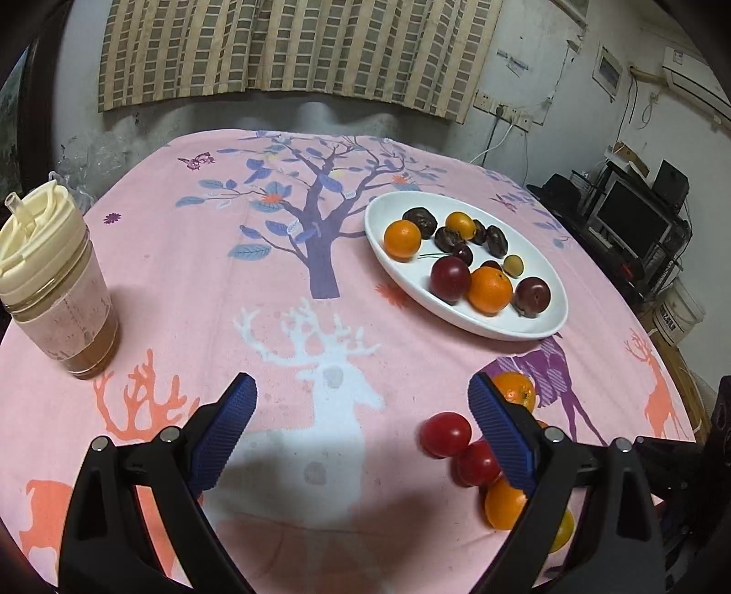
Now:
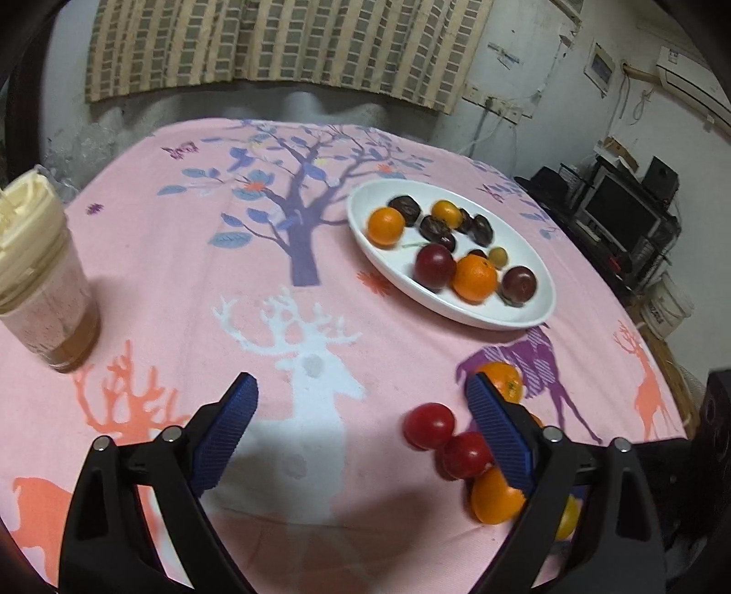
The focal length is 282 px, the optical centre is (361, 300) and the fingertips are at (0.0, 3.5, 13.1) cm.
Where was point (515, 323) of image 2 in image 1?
[529, 334]
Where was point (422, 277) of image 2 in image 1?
[438, 289]
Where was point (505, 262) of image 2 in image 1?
[519, 271]
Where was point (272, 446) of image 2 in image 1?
[293, 454]
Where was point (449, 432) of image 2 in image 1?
[465, 441]
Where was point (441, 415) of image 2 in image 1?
[457, 424]
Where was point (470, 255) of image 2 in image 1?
[485, 266]
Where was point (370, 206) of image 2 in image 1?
[386, 218]
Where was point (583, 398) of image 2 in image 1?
[595, 407]
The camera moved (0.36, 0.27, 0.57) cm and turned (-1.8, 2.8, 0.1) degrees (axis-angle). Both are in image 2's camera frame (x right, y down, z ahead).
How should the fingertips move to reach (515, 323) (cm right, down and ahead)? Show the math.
Same point in image 1: (529, 334)
Lens distortion: too large to triangulate
Depth by eye ≈ 20.4 cm
Right of the camera ≈ 12.4 cm
Down from the camera ≈ 1.9 cm
From the fingertips = (right, down, depth) − fingertips = (12.4, 1.9, 20.4) − (0.0, 3.5, 13.1) = (12.4, -1.6, 7.3) cm
Between the fingers? no
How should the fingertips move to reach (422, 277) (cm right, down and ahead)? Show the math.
Same point in image 1: (438, 289)
Lens distortion: small
Corrected for the turn = (438, 289) rotated by (1.8, -2.8, -0.1) degrees = (423, 280)
Disparity in y = 280 − 277 = 3 px, too small to triangulate
Depth by eye ≈ 23.5 cm
Right of the camera = (x − centre x) × depth / focal length = (422 − 361) × 23.5 / 282 = 5.1 cm
Down from the camera = (y − centre y) × depth / focal length = (277 − 300) × 23.5 / 282 = -1.9 cm
From the fingertips = (right, down, depth) − fingertips = (5.1, -1.9, 23.5) − (0.0, 3.5, 13.1) = (5.1, -5.4, 10.4) cm
Between the fingers? no
